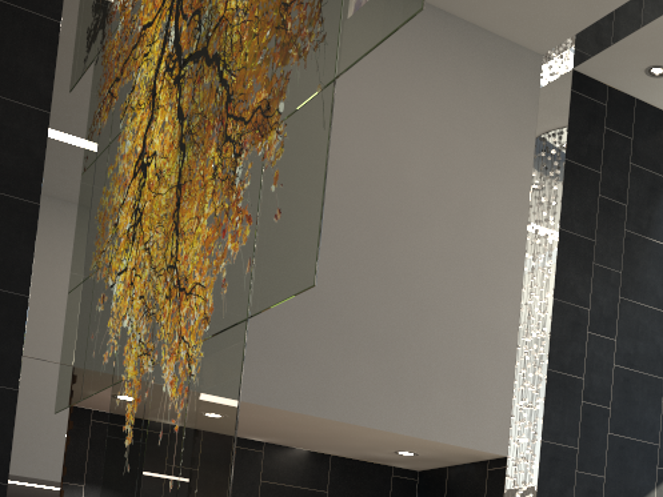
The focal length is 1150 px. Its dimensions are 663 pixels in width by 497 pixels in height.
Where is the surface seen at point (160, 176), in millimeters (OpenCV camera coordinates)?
(-628, -244, 4658)

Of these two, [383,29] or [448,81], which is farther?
[448,81]

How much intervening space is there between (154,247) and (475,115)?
4.93m

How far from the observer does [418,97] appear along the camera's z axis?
8862mm

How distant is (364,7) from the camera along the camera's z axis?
3.27 meters

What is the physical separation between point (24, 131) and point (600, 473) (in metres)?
4.74

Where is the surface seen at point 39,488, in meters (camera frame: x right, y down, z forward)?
(-1.73, 1.40, 6.91)

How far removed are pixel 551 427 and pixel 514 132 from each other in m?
2.24

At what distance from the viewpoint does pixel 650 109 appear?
32.6 feet

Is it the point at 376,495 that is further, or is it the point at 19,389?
the point at 376,495

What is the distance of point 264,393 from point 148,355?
3416 mm

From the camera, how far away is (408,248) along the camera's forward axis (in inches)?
335

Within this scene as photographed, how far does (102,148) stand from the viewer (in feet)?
18.3

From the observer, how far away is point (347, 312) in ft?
26.8

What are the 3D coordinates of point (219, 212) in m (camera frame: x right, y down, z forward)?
(-0.36, -0.10, 3.97)

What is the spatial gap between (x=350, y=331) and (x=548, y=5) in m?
2.76

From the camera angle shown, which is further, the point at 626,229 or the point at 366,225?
the point at 626,229

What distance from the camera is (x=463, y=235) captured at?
877cm

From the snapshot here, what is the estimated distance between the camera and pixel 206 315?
388 cm

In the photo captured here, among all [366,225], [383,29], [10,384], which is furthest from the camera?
[366,225]

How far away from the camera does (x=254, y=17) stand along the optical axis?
4055 mm

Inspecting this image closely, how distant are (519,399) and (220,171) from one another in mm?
5109

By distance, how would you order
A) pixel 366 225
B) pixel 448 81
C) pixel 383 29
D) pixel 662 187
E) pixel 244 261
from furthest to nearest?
pixel 662 187 → pixel 448 81 → pixel 366 225 → pixel 244 261 → pixel 383 29
